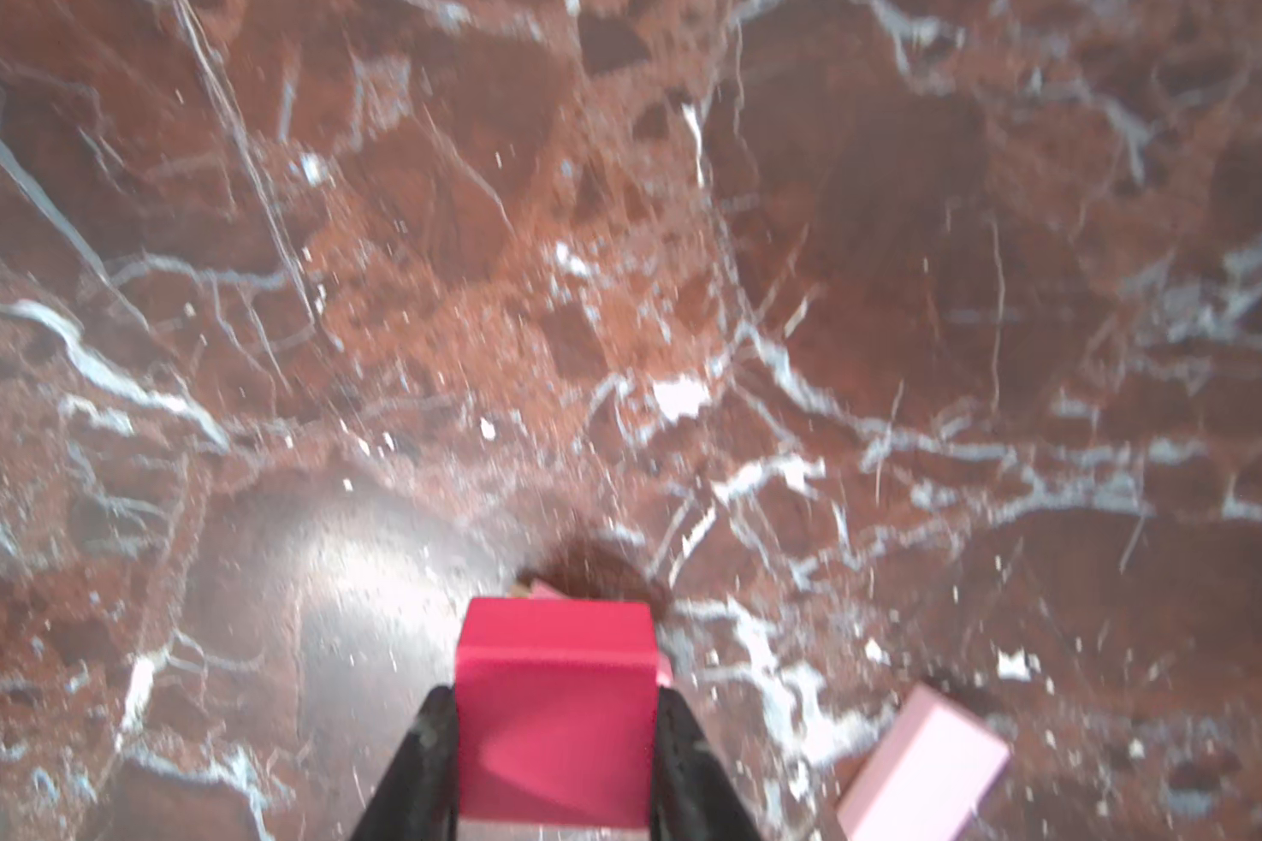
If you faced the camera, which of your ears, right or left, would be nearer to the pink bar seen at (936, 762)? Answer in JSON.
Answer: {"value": "left"}
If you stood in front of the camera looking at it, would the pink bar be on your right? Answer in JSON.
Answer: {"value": "no"}
